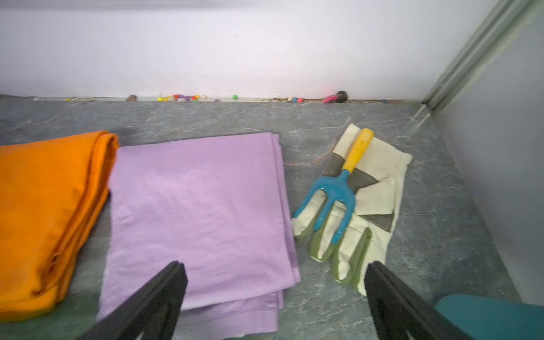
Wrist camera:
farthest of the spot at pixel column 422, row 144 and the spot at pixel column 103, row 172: the spot at pixel column 422, row 144
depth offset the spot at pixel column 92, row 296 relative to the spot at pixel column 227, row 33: -7.7 centimetres
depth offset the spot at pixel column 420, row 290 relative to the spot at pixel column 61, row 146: -6.4 centimetres
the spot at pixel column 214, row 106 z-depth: 43.4 centimetres
